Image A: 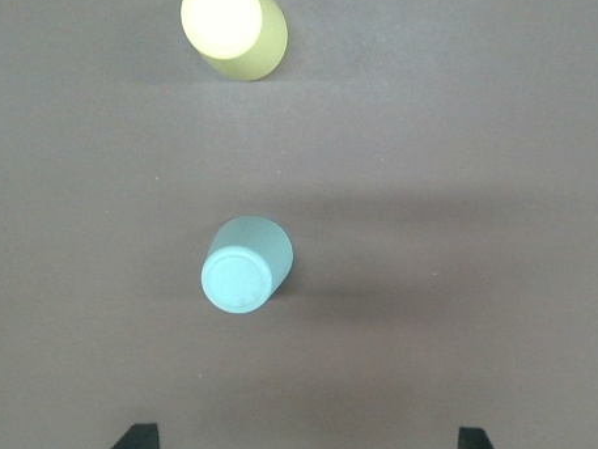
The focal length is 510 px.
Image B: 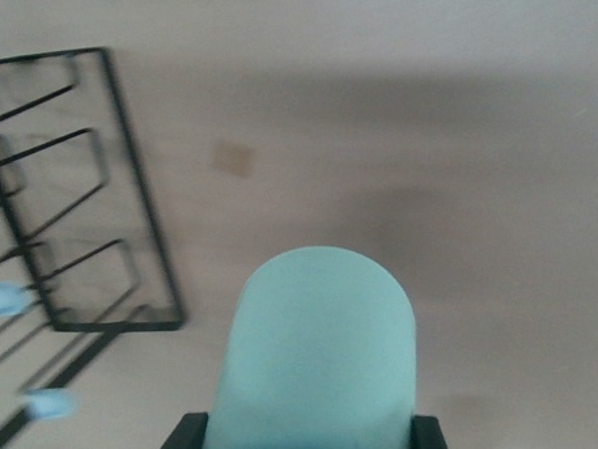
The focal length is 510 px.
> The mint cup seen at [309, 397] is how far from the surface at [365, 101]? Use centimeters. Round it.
It comes to 25 centimetres.
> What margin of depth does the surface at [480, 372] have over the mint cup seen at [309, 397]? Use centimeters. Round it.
Close to 27 centimetres.
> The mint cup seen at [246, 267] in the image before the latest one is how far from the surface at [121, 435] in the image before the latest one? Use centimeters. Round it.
It's about 27 centimetres.
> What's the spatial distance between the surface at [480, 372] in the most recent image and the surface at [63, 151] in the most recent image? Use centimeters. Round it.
It comes to 37 centimetres.
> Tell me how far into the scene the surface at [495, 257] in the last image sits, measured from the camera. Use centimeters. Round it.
It's about 36 centimetres away.
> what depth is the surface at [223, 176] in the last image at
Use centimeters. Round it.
Roughly 39 centimetres from the viewpoint.
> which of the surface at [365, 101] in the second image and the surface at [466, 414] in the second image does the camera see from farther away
The surface at [466, 414] in the second image is more distant.
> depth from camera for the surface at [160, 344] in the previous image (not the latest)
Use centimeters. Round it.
It's roughly 51 centimetres from the lens.
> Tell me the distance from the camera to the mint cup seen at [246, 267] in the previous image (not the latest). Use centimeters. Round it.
The camera is 40 centimetres from the mint cup seen at [246, 267] in the previous image (not the latest).
